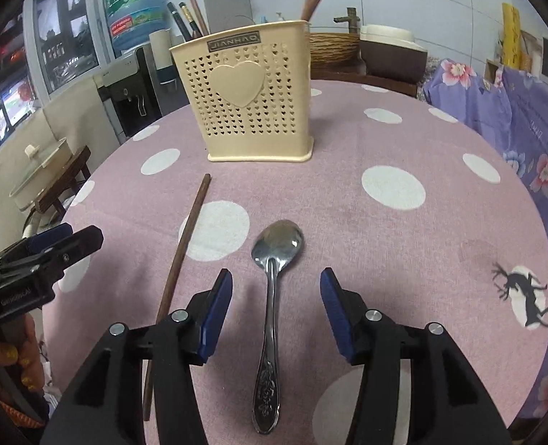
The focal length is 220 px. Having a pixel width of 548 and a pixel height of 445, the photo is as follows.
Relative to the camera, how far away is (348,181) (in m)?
0.21

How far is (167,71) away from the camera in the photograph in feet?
2.08

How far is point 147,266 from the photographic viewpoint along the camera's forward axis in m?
0.17

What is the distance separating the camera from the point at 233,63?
168mm

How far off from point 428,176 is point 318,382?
0.23 m

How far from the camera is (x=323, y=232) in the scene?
175 millimetres

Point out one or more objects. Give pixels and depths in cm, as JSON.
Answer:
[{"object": "brown chopstick", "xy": [186, 233], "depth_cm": 18.7}, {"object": "cream holder", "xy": [254, 103], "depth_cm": 20.1}, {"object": "bench", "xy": [402, 237], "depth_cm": 16.0}, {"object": "spoon", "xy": [272, 309], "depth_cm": 13.5}]

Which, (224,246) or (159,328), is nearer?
(159,328)

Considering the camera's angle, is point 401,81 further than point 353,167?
Yes

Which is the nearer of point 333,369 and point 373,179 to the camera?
point 333,369

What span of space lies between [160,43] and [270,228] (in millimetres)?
865

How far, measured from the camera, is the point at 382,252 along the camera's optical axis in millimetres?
155

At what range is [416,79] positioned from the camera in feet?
1.61

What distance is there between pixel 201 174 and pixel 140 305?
0.17 m

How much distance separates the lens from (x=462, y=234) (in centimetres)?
14.9

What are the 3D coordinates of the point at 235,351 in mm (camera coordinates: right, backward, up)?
(-24, -121, -81)

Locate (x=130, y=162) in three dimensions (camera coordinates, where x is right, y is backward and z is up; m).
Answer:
(-0.255, -0.324, 0.105)

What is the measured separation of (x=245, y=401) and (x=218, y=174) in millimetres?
225
